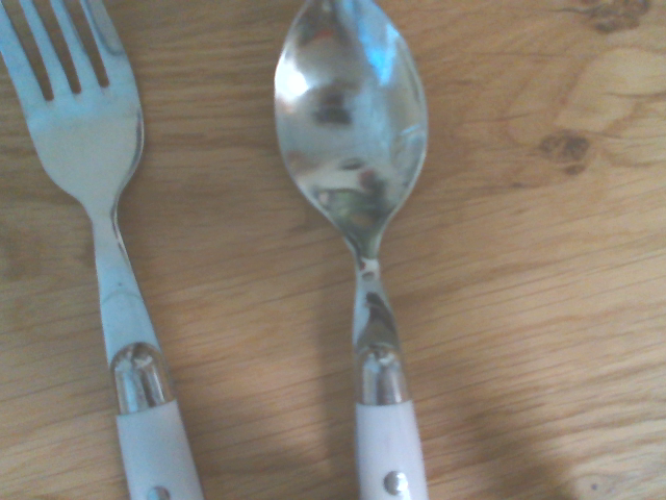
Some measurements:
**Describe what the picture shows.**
A metal fork and a metal spoon, both with white handles, lie side by side on a wooden surface with visible grain and knots.

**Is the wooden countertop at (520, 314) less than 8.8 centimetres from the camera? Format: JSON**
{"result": false}

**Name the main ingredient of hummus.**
Chickpeas

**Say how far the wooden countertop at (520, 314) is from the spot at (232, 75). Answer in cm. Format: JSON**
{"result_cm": 8.5}

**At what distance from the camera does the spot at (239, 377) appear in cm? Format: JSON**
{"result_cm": 14.2}

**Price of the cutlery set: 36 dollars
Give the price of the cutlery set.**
36 dollars

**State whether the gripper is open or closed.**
The gripper isn't visible in the photo, so I can't tell.

